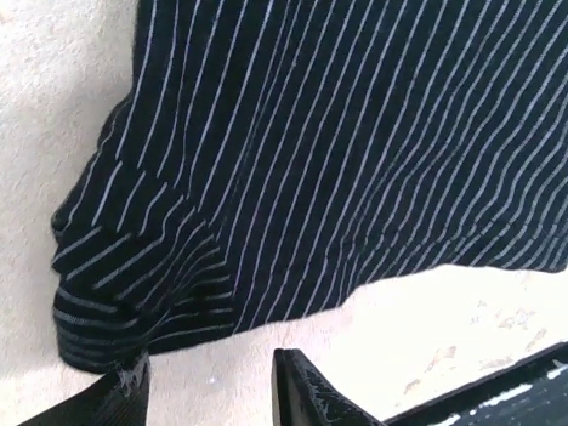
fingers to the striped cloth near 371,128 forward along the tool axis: 4.1 cm
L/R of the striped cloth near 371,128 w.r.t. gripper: right
